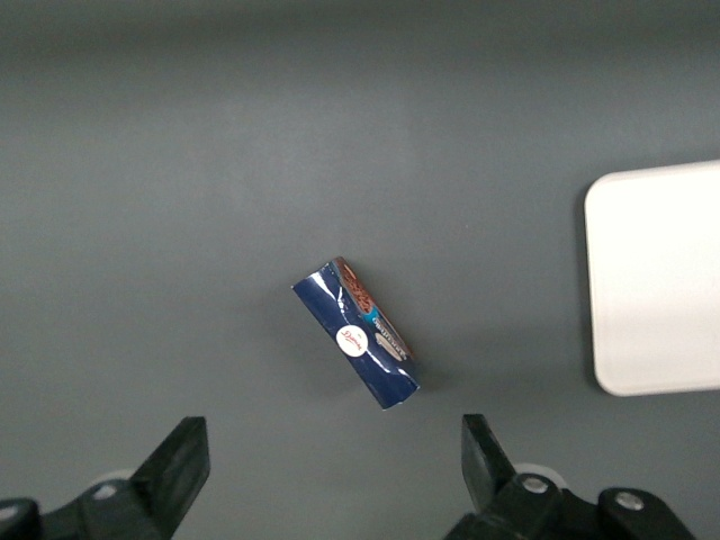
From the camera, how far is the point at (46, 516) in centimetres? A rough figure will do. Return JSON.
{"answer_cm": 10}

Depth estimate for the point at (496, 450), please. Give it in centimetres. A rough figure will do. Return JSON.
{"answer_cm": 12}

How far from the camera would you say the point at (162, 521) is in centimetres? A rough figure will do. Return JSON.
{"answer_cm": 12}

